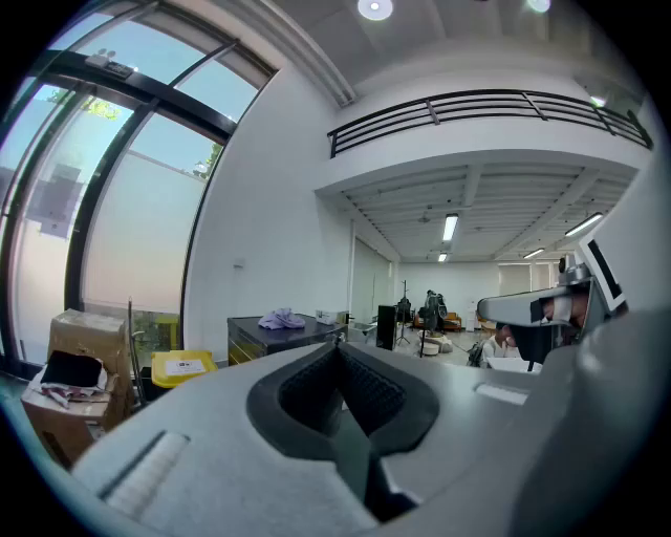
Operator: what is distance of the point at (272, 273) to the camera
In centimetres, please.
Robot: 144.5
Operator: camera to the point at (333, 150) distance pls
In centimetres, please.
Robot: 205.9
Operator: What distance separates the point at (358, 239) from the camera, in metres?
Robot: 3.297
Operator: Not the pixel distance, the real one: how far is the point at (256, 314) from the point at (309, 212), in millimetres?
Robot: 1300
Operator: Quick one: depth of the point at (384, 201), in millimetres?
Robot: 2435
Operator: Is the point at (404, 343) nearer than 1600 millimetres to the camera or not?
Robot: No
